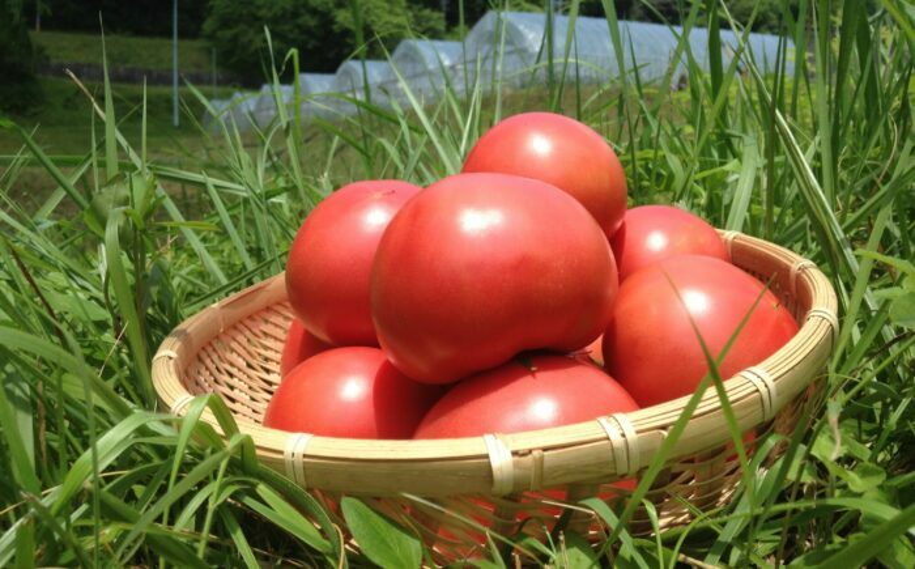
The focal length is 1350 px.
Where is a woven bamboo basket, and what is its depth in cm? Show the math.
Location: (514, 457)
Edge pixels: (164, 404), (801, 415)
Span in the image = √((801 − 164)² + (415 − 404)²) = 637 px
Actual span ≈ 22.8 cm
Depth = focal length × actual span / span in the image = 1350 × 22.8 / 637 = 48.3 cm
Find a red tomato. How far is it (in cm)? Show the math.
Location: (489, 276)
Edge pixels: (371, 305), (609, 247)
Span in the image = √((609 − 371)² + (305 − 247)²) = 245 px
Actual span ≈ 9.6 cm
Depth = focal length × actual span / span in the image = 1350 × 9.6 / 245 = 52.9 cm
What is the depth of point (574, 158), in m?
0.623
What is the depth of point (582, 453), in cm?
46.2
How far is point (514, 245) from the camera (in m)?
0.526
